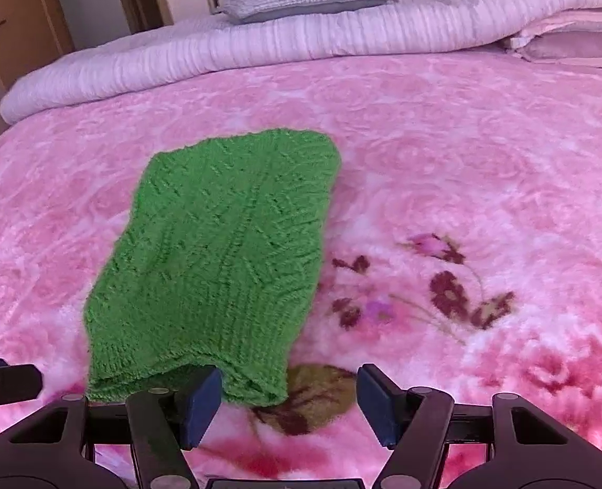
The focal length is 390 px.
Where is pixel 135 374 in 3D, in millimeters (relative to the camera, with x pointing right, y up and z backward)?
(-107, -83, -229)

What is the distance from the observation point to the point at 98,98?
3.119ft

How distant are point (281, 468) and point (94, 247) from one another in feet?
1.009

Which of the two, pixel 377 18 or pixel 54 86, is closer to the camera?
pixel 377 18

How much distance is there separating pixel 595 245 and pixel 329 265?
250 mm

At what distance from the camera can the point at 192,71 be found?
85.0 centimetres

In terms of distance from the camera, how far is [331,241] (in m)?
0.341

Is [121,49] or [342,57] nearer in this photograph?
[342,57]

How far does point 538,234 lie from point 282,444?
28.1 cm

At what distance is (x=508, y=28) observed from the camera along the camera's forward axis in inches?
26.42

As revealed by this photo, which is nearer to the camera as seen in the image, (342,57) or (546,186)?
(546,186)

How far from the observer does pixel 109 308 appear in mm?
274

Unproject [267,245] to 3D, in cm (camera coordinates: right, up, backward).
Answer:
(-2.4, 0.0, -29.0)

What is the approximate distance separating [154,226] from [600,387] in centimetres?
37.5

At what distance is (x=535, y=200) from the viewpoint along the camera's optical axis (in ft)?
1.150

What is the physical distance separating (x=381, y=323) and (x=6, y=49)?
2077mm

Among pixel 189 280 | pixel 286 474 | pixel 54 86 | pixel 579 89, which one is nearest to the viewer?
pixel 286 474

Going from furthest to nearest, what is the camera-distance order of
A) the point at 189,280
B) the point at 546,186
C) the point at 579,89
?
the point at 579,89 → the point at 546,186 → the point at 189,280

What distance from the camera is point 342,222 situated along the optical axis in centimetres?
35.9

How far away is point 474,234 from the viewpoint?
1.070ft

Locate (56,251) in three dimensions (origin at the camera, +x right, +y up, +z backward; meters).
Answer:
(-0.284, -0.003, -0.396)

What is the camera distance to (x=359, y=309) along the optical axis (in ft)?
0.927
